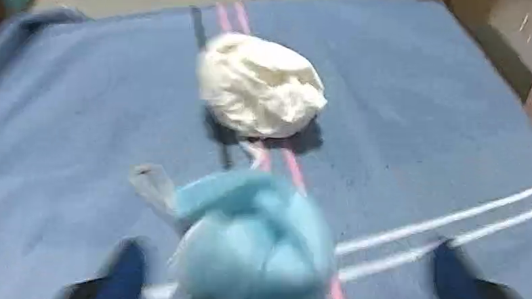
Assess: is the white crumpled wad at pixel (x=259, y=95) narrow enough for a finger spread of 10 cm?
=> Yep.
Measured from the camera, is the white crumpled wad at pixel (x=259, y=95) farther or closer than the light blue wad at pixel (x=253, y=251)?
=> Farther.
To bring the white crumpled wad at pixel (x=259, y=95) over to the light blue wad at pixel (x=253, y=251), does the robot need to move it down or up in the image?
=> Down.
